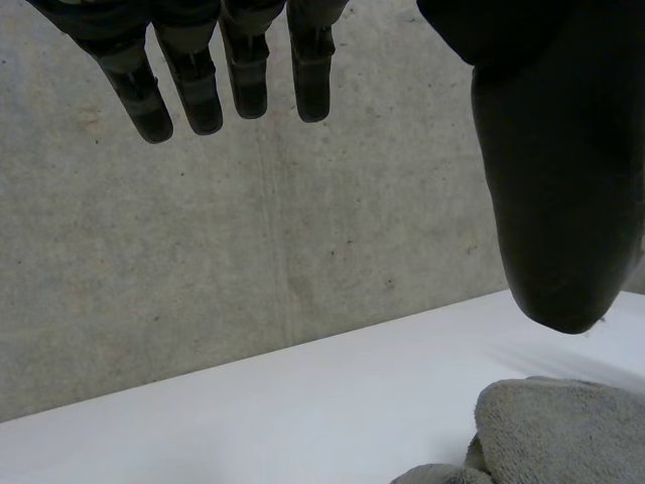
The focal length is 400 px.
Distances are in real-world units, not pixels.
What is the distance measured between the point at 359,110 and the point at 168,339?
509 millimetres

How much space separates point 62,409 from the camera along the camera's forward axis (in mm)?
569

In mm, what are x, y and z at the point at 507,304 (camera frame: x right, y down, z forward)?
(378, 121, 809)

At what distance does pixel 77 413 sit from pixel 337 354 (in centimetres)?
38.8

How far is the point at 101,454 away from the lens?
451 millimetres

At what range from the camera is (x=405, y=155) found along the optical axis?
0.760m

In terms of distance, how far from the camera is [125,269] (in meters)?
0.596

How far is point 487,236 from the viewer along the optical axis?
85.7cm

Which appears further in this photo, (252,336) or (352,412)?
(252,336)

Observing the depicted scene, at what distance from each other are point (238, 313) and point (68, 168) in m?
0.331

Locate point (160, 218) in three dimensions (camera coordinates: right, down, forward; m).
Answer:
(-0.250, -0.042, 0.607)

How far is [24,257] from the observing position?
0.546 m

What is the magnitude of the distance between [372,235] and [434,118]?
0.265 m

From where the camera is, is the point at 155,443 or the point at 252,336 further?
the point at 252,336

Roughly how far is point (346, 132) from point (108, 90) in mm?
379

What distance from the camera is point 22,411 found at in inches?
22.09

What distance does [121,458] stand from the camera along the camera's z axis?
440mm

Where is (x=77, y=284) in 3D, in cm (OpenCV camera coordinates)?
(-36.0, 5.8, 57.3)

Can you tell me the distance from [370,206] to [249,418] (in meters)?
0.423

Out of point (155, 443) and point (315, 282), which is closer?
point (155, 443)

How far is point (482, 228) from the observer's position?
2.786 feet
